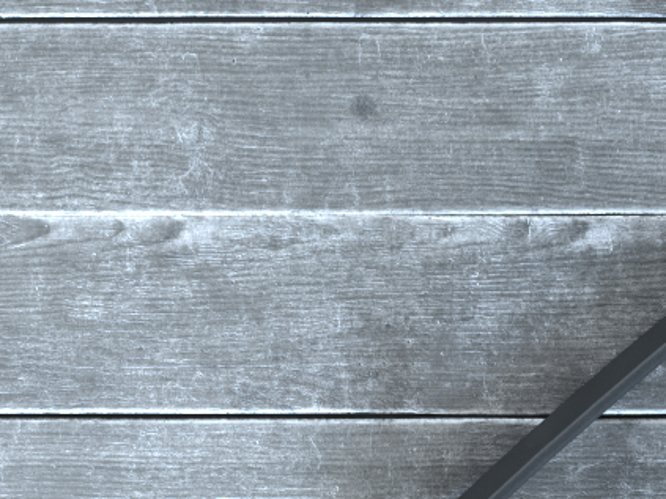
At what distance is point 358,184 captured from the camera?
1.24 meters

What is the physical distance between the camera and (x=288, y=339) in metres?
1.24

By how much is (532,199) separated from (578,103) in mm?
95

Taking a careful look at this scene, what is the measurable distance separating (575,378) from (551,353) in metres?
0.03

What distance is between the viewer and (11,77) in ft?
3.93

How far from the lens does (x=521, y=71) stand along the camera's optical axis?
1.26 m

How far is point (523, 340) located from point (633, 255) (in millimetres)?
123

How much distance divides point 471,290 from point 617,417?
0.17 metres

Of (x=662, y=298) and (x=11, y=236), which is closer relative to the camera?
(x=11, y=236)

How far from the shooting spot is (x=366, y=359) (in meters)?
1.25

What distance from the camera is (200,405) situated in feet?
4.05

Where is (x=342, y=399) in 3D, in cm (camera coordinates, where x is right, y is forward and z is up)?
(1, 125, -13)

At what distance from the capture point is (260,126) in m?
1.23

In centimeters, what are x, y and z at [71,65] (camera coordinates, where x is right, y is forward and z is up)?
(-23, 120, 16)

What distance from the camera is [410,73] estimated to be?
1.24 metres

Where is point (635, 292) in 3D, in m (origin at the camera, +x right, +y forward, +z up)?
(0.26, 1.28, -0.03)

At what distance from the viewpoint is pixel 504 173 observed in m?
1.26

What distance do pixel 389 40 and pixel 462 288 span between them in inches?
8.9

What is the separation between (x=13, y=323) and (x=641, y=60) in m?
0.60
